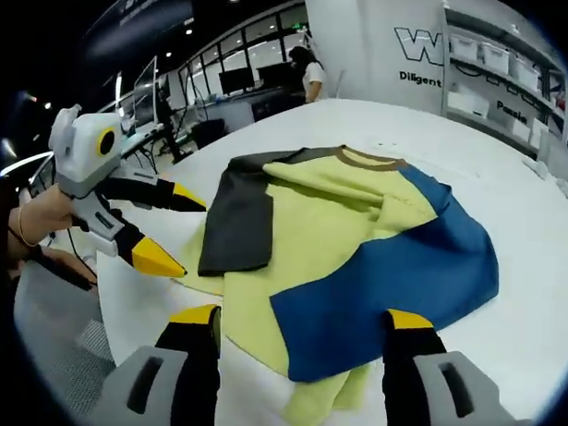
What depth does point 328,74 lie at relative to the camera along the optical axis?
190.0 cm

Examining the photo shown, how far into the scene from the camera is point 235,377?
0.11 metres

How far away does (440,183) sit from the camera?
0.776 ft

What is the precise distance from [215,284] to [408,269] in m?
0.18

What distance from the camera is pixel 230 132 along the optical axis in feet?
7.46

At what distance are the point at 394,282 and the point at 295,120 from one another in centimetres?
60.6

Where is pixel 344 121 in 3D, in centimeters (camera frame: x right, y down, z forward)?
(18.3, -28.5, 53.6)

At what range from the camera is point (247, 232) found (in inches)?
8.21

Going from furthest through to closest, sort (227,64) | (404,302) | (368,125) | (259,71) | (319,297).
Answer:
(227,64), (259,71), (368,125), (319,297), (404,302)

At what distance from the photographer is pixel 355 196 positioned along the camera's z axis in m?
0.22

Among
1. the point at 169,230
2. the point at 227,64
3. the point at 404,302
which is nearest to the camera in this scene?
the point at 404,302

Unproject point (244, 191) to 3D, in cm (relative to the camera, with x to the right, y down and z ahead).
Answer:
(-5.4, -2.9, 26.3)

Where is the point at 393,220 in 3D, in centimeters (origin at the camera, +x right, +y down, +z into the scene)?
(11.0, 0.7, 17.5)

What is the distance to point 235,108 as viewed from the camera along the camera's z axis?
196.2cm

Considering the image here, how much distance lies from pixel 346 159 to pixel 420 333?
1.008ft

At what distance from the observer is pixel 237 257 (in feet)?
0.61

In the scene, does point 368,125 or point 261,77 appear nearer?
point 368,125

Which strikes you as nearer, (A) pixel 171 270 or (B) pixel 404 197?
(A) pixel 171 270

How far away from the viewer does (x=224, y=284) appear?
0.583ft

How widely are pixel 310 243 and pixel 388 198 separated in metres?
0.10

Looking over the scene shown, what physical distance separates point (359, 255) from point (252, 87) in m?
3.09

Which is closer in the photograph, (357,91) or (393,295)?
(393,295)

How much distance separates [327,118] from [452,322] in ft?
2.08
